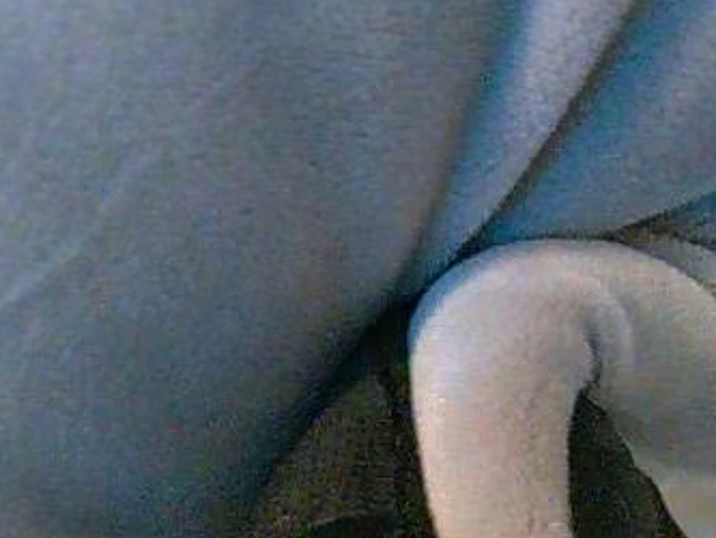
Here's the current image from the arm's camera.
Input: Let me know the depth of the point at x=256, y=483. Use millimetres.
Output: It's 78 mm away.
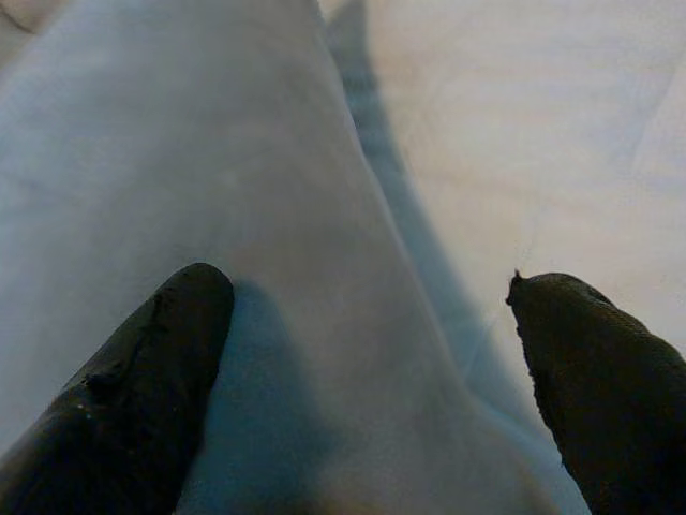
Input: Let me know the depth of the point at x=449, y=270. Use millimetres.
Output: It's 187 mm away.
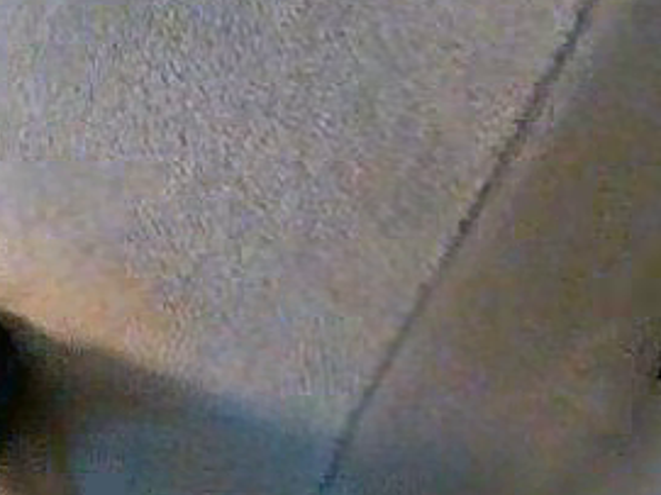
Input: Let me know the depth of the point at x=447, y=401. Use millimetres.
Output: It's 91 mm away.
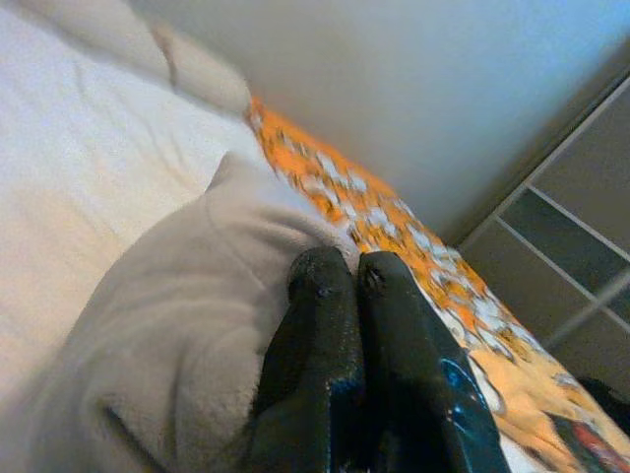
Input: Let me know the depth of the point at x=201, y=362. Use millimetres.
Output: It's 71 mm away.
